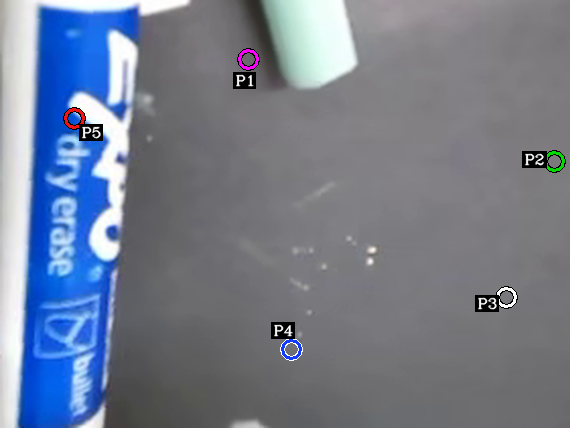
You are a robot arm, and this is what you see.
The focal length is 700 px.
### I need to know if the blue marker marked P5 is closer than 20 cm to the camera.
Yep.

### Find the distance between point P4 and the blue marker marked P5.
6.2 cm.

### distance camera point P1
9.8 cm.

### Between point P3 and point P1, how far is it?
6.1 cm.

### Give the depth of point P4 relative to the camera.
12.6 cm.

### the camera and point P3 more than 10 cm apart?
Yep.

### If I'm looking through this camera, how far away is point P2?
11.4 cm.

